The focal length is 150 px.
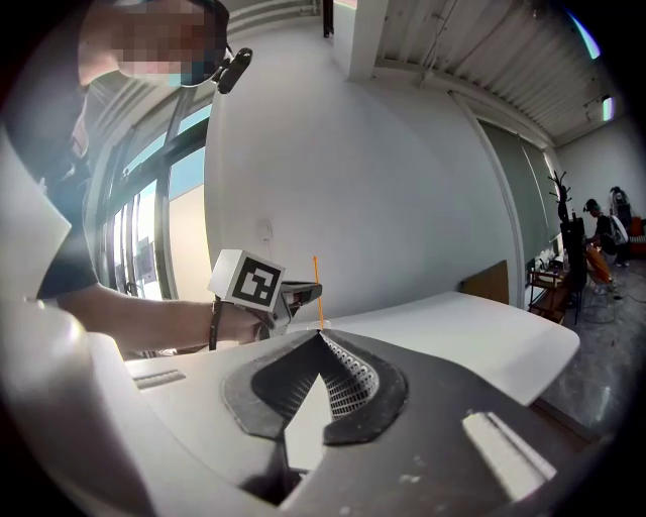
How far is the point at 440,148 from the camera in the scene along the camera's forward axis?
2.546ft

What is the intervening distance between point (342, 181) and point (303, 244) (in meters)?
0.415

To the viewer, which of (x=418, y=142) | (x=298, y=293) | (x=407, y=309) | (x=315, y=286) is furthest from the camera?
(x=418, y=142)

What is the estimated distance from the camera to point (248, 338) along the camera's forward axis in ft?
0.680

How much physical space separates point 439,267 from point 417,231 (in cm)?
25.6

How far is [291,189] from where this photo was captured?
0.801m

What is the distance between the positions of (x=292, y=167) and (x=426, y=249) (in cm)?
90.9

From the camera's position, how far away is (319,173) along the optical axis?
2.607 feet

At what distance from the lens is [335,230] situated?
79.3 cm

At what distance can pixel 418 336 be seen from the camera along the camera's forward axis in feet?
1.265

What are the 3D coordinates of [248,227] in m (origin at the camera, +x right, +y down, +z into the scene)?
(-0.424, -0.163, 0.811)

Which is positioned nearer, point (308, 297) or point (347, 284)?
point (308, 297)

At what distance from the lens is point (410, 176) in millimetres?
781

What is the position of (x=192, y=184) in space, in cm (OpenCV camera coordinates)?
(-130.9, -72.2, 116.0)

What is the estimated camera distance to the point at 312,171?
79.6 cm

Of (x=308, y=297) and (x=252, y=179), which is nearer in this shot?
(x=308, y=297)

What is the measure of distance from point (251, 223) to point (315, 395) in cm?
83.0
